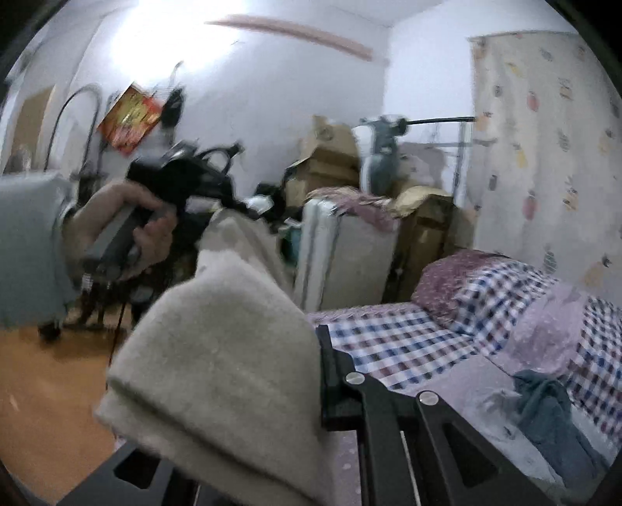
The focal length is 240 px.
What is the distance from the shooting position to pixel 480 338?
0.530 meters

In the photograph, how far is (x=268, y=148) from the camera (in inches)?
58.69

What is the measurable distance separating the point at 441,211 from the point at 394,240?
13.97 inches

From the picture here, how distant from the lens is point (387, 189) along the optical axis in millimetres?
1250

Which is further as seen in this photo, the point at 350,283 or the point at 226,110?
the point at 226,110

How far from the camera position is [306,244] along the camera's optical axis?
104.5 cm

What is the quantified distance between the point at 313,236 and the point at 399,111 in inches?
52.99

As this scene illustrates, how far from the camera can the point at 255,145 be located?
1454 millimetres

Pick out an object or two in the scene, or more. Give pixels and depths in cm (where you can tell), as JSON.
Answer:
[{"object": "bed", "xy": [389, 343], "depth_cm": 52.8}, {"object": "floor", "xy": [47, 389]}, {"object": "teal garment", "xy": [544, 413]}]

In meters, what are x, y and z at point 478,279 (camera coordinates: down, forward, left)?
(0.027, 0.593, -0.523)

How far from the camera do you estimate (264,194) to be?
1.451 metres

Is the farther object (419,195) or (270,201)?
(270,201)

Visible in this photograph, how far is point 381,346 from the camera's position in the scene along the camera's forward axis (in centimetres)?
50.9

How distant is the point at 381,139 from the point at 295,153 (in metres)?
0.643

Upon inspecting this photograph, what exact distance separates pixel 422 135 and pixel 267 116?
1.058 meters

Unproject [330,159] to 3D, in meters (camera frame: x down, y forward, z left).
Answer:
(-0.635, 1.270, -0.135)

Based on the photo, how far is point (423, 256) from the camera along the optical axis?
3.781ft

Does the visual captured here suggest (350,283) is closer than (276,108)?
Yes
